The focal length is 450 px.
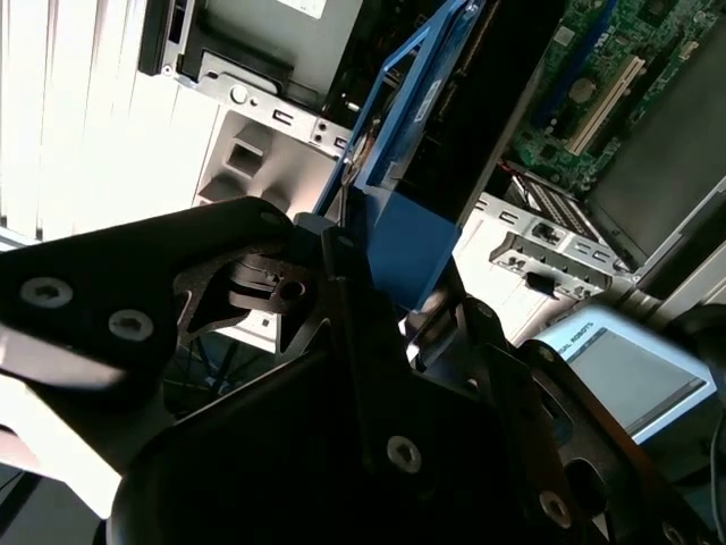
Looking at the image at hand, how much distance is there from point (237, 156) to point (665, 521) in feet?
1.312

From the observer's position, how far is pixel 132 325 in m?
0.067

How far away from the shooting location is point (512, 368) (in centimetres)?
9.9

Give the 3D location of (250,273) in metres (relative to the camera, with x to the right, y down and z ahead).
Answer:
(-0.026, 0.001, 0.106)

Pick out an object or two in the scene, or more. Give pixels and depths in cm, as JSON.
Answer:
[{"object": "disk", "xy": [408, 240], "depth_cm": 12.7}]

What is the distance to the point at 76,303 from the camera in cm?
6.6

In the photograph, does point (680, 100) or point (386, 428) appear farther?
point (680, 100)

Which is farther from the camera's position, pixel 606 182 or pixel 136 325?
pixel 606 182

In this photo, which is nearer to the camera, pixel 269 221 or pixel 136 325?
pixel 136 325

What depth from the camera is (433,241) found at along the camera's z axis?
0.420 feet

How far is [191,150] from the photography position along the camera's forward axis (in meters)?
0.449

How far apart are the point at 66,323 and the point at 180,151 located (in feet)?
1.417

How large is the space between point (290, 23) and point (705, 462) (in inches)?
93.89

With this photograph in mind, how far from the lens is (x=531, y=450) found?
79 mm

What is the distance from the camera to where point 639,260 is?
335mm

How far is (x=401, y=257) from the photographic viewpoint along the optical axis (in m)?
0.128

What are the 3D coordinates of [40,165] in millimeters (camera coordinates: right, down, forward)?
(-339, -111, 469)

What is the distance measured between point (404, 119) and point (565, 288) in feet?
0.858
